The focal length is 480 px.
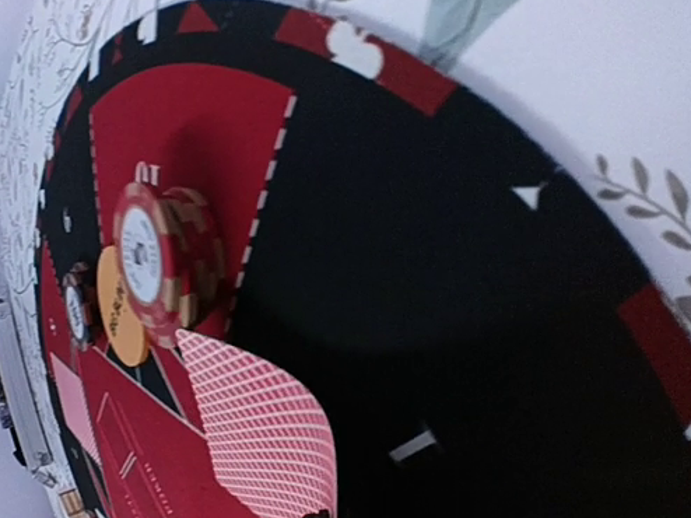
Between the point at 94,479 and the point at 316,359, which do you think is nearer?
the point at 316,359

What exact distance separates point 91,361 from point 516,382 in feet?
0.760

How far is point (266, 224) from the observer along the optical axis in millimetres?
108

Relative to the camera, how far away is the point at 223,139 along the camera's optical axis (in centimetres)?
11.6

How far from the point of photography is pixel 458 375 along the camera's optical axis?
7.9 centimetres

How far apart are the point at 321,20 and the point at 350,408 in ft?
0.264

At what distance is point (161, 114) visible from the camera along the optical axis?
0.450ft

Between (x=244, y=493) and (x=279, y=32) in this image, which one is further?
(x=244, y=493)

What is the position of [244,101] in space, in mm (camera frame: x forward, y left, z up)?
(108, 24, 38)

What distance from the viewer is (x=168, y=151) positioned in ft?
0.449

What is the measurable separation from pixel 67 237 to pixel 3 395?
0.384 meters

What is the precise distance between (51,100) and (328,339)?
0.259 metres

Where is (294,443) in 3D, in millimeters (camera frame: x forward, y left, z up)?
(104, 12, -42)

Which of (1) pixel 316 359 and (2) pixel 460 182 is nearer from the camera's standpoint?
(2) pixel 460 182

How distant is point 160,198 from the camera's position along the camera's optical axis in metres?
0.113

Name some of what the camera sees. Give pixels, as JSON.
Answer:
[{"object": "orange disc", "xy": [122, 307]}]

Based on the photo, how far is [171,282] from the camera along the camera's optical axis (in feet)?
0.360

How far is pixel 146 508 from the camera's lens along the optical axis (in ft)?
0.695
